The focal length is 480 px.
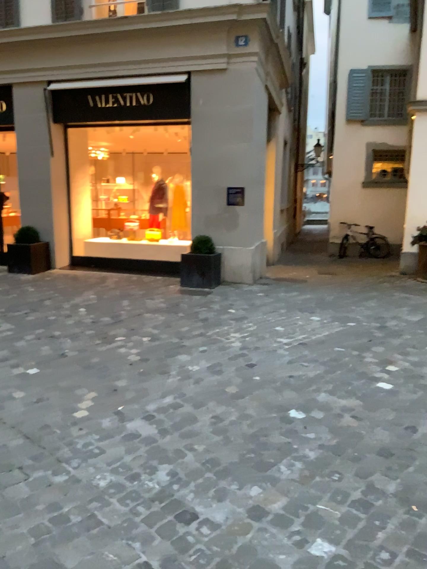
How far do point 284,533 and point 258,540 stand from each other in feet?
0.38

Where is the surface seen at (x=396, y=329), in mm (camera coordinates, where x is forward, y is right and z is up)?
(4863, 1875, -519)

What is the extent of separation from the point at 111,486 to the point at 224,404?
40.5 inches

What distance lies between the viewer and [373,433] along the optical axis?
2.68 metres

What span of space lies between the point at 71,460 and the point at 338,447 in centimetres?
139

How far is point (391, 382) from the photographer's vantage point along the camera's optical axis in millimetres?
3404

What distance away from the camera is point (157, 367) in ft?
12.2

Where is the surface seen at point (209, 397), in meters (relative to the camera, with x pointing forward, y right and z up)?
(3.16, -0.02, -0.79)

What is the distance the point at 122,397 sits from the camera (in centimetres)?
314

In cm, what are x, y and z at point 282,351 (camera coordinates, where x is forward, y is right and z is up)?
(409, 60, -63)

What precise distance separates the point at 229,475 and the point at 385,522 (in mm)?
708

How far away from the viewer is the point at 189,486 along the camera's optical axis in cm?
219

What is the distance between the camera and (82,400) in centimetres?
311

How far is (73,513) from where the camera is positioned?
6.61 ft

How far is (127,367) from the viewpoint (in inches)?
146

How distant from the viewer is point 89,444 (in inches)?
101

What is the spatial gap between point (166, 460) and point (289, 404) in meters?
0.97
